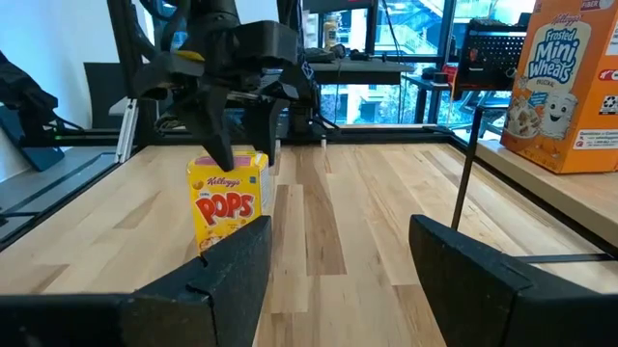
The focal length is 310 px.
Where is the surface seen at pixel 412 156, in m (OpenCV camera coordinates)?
(0.213, -0.038, 0.686)

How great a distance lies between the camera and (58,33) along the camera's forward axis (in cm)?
296.3

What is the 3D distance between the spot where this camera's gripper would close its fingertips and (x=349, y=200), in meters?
0.394

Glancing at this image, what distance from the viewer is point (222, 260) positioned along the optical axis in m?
0.072

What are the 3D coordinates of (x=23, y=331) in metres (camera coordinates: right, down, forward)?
(-0.034, 0.018, 0.036)

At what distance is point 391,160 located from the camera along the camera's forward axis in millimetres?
666

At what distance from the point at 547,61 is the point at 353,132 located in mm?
586

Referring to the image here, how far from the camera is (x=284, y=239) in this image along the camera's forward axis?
402 mm

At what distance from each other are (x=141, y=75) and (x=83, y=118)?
12.660 feet

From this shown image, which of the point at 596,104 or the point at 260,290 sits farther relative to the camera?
the point at 596,104

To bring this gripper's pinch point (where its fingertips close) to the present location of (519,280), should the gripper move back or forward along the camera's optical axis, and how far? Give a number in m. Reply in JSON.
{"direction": "back", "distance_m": 0.049}

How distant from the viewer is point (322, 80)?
109.8cm

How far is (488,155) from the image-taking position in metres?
0.280

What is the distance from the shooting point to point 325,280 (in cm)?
33.3

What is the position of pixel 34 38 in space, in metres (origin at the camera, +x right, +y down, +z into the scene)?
(-2.504, -1.212, 2.763)

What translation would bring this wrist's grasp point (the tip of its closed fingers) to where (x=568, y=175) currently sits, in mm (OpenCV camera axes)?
(172, -17, 114)

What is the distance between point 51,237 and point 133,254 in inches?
5.06

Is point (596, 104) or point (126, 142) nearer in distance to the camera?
point (596, 104)

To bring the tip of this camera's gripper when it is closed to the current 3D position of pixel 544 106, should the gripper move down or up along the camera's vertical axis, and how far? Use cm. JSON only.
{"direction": "up", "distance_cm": 6.9}

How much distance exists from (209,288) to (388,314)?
27.2 centimetres

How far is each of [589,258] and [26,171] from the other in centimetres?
361.0

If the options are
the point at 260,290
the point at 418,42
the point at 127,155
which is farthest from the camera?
the point at 418,42

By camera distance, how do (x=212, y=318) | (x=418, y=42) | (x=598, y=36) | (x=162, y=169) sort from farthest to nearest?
(x=418, y=42)
(x=162, y=169)
(x=598, y=36)
(x=212, y=318)

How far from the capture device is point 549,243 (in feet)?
1.298

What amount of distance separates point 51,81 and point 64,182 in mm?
3285

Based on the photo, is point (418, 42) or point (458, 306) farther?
point (418, 42)

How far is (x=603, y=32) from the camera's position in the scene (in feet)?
0.615
